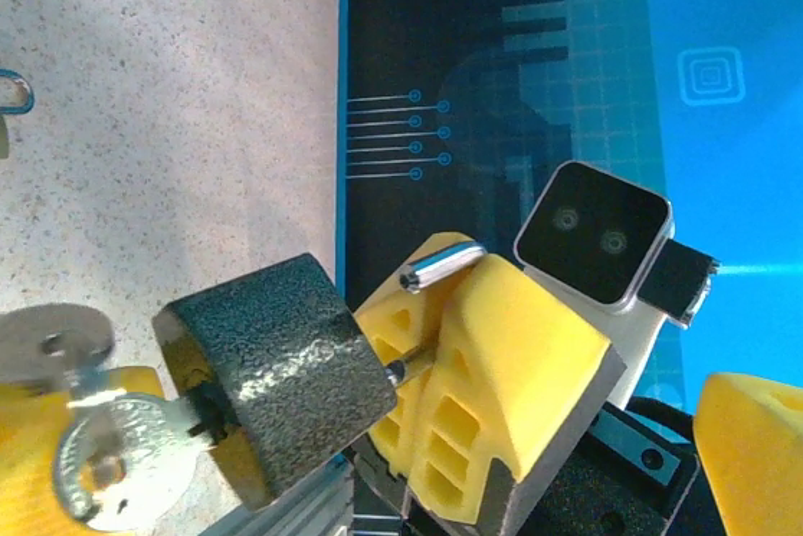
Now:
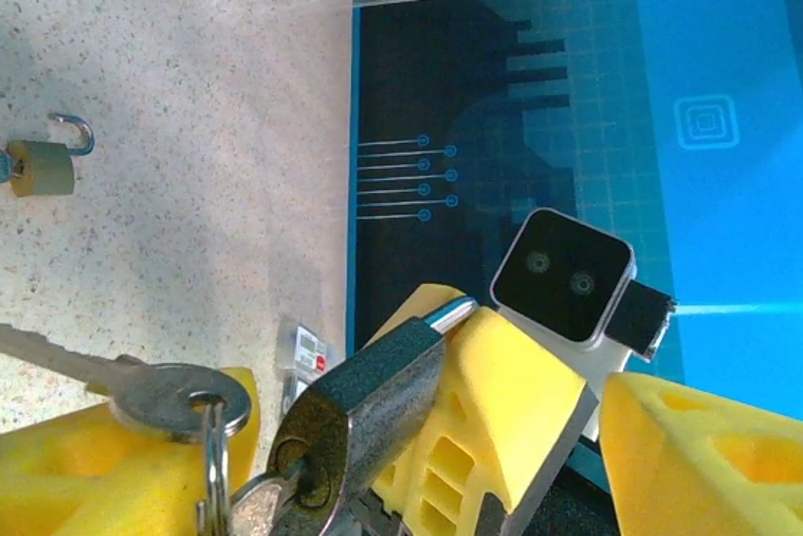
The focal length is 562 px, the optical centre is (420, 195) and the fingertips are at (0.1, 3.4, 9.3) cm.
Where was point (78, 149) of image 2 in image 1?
[16, 107]
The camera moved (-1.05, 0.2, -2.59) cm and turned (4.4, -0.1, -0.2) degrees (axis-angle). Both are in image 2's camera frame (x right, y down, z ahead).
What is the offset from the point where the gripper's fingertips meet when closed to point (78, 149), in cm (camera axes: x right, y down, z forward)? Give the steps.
Same point in image 1: (16, 107)
Lens distortion: small
Without the rotation = (16, 107) rotated by (-4.4, 0.1, 0.2) degrees = (21, 149)
Shift in x = 21 - 78 = -57 px
Pixels from centre = 21 - 420 = -399 px
Depth = (focal length * move right - pixels from centre * move ahead) / shift = (562 * (-1.05) - (-399) * (-2.59)) / (-57) = (-590.1 - 1033.41) / (-57) = -1623.51 / (-57) = 28.5 cm
Right of the camera: about -17.6 cm
Down from the camera: about -2.3 cm
Offset = (right, down, depth) - fingertips = (-17.6, -2.3, 28.5) - (0.1, 3.4, 9.3) = (-17.7, -5.7, 19.2) cm
Between the fingers? no
